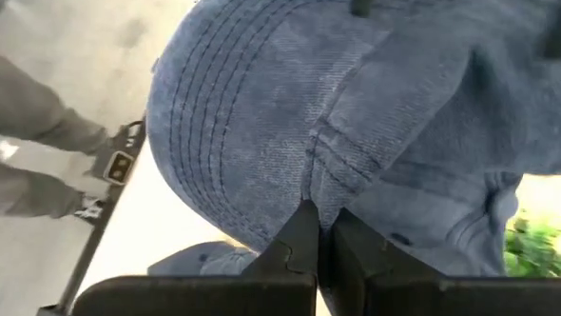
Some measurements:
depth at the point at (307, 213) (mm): 91
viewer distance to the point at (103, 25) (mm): 1687
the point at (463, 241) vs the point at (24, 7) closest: point at (463, 241)
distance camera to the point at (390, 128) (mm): 95
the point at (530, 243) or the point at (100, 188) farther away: point at (100, 188)
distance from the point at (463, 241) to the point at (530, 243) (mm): 221
